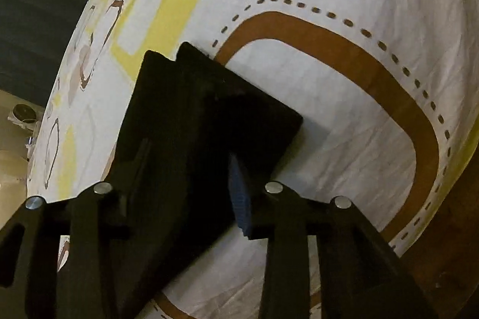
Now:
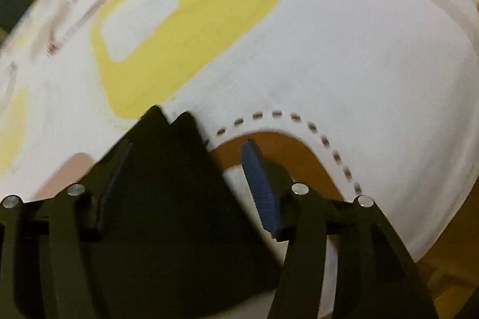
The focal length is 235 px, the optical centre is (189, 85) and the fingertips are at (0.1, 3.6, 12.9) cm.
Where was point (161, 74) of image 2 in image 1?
[165, 38]
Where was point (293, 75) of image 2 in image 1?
out of view
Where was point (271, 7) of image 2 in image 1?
out of view
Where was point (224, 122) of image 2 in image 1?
[214, 36]
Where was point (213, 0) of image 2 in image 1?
out of view
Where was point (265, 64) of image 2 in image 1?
out of view
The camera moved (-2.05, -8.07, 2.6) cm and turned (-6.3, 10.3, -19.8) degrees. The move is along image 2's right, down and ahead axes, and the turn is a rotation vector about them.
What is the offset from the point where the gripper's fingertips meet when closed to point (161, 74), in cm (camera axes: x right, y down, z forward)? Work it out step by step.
In image 1: (165, 38)
Lens distortion: small
With the camera's turn undone = (165, 38) rotated by (6.3, -10.3, 19.8) degrees = (144, -4)
Parallax in y = -4 - 74 = -78 px
Pixels from centre = -4 - 85 = -89 px
Depth = (focal length * move down - pixels from centre * move ahead) / parallax = (235 * (-8.07) - (-89) * 2.6) / (-78) = (-1896.45 - (-231.4)) / (-78) = -1665.05 / (-78) = 21.3 cm
Right of the camera = (x - centre x) * depth / focal length = (161 - 189) * 21.3 / 235 = -2.5 cm
Down from the camera = (y - centre y) * depth / focal length = (74 - 85) * 21.3 / 235 = -1.0 cm
Offset = (right, down, depth) - fingertips = (-2.5, -1.0, 21.3) - (0.1, 3.6, 12.9) = (-2.6, -4.6, 8.4) cm
Would the fingertips close on that exact spot? no
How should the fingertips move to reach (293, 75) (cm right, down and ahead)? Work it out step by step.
In image 1: out of view, so can't triangulate
Depth ≈ 14.4 cm
Right of the camera ≈ 6.9 cm
Down from the camera ≈ -0.6 cm
Offset = (right, down, depth) - fingertips = (6.9, -0.6, 14.4) - (0.1, 3.6, 12.9) = (6.8, -4.2, 1.5) cm
Would the fingertips close on that exact spot? no
